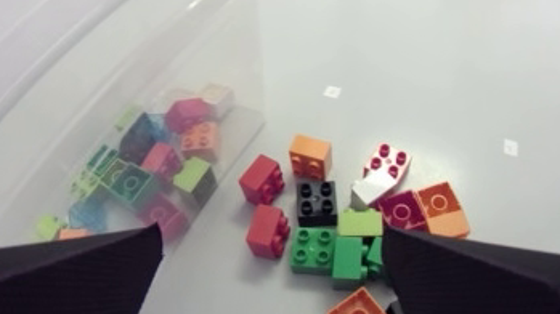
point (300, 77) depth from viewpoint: 39.9 centimeters
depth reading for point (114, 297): 7.5 centimeters
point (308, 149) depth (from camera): 30.0 centimeters
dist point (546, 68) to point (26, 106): 57.4 centimeters
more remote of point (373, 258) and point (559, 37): point (559, 37)
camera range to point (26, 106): 26.3 centimeters
